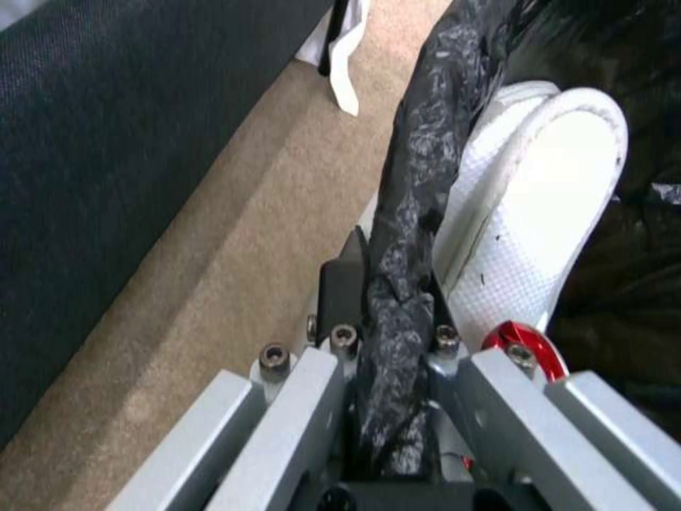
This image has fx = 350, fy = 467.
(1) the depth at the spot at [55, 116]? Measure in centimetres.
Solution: 13.4 cm
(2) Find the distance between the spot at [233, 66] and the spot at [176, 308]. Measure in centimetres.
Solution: 26.2 cm
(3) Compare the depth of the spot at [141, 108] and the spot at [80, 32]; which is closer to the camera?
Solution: the spot at [80, 32]
